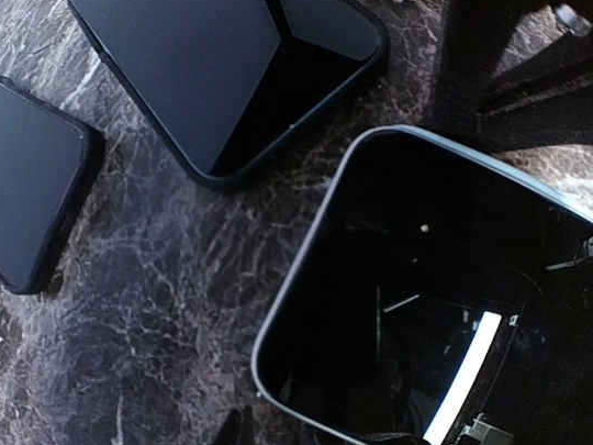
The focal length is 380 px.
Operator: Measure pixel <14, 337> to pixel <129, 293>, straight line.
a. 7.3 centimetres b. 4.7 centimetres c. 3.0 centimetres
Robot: a.
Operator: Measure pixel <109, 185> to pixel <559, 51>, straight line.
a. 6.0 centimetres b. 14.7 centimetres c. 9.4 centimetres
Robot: b.
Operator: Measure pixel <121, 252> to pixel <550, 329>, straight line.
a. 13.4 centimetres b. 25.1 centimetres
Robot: a.
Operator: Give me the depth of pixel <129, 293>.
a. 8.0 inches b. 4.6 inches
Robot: b.
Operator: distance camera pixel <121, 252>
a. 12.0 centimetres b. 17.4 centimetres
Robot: a.
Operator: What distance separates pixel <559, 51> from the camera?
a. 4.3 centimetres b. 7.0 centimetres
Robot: b.
